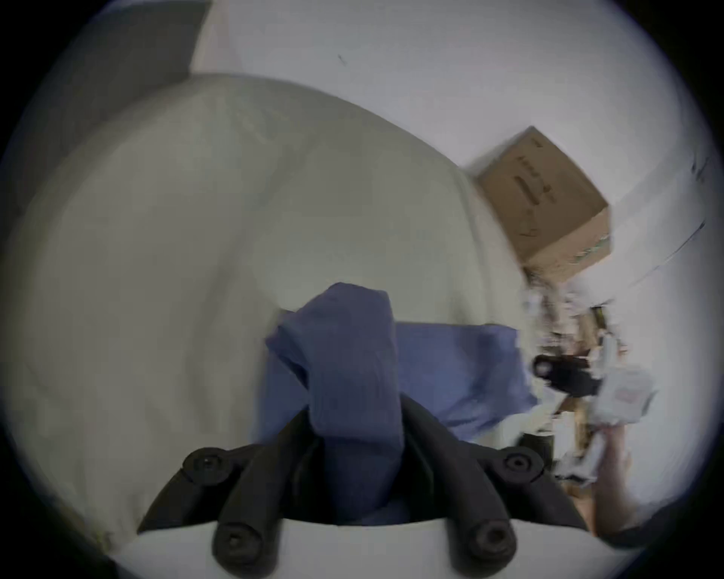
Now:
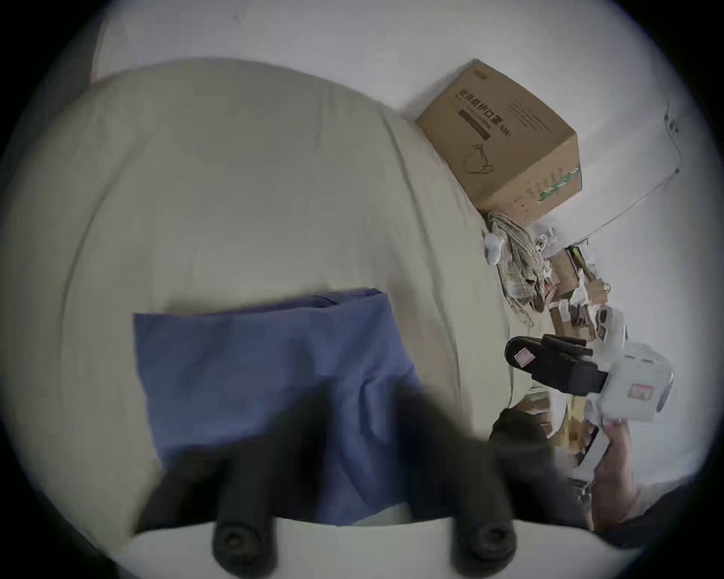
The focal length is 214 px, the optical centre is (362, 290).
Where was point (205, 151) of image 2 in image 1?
[355, 190]
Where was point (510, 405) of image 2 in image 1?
[533, 430]
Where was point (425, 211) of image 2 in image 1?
[490, 268]
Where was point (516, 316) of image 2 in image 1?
hidden
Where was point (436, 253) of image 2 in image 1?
[497, 302]
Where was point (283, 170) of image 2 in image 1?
[410, 223]
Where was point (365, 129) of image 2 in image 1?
[447, 190]
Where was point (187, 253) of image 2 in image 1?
[365, 272]
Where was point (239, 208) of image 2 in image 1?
[392, 247]
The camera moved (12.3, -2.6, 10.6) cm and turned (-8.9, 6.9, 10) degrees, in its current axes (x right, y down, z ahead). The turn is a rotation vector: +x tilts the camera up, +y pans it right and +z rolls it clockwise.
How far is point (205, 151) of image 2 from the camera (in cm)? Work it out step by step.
Same point in image 1: (355, 190)
Lens distortion: too large to triangulate
Depth ~ 19.1 cm
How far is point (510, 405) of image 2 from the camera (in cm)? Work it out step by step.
Same point in image 1: (533, 430)
Lens distortion: too large to triangulate
Depth ~ 33.0 cm
